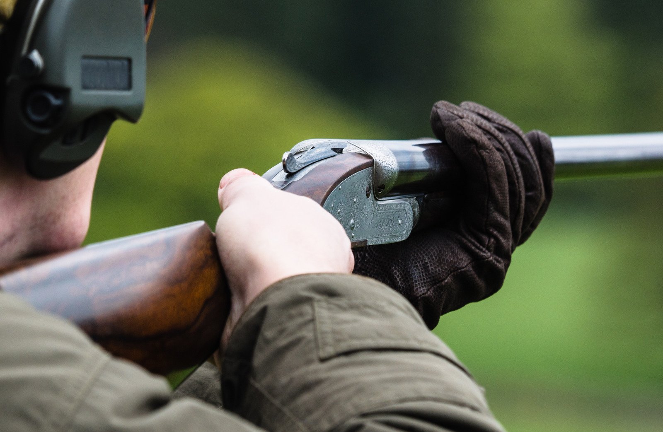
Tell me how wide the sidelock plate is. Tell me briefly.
The sidelock plate is approximately 5 centimeters in width.
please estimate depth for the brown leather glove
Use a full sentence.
The image puts the brown leather glove at a depth of 71 centimeters.
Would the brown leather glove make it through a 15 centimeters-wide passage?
yes
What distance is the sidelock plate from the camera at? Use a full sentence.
The distance from the camera to the sidelock plate is 65 centimeters.
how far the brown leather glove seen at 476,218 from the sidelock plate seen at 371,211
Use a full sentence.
From the brown leather glove seen at 476,218 to the sidelock plate seen at 371,211 it is 10 centimeters.
